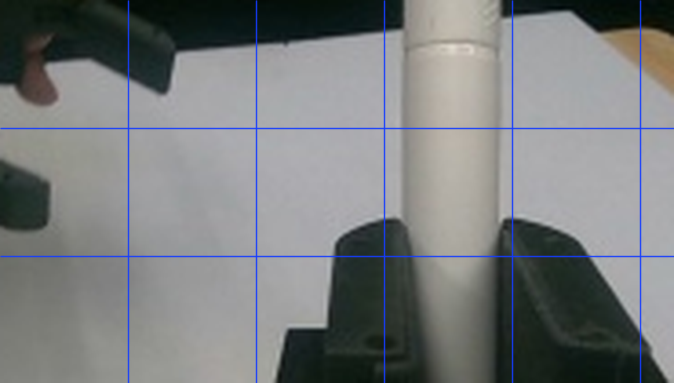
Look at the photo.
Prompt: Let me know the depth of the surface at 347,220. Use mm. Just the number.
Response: 426

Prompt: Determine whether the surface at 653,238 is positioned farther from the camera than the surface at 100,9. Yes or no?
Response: Yes.

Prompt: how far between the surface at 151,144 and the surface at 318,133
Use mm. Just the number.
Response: 101

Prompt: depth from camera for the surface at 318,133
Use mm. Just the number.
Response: 494

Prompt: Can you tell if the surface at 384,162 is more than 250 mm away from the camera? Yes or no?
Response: Yes.

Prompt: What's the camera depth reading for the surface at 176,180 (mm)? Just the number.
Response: 444

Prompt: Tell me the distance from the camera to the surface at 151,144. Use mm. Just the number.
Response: 469

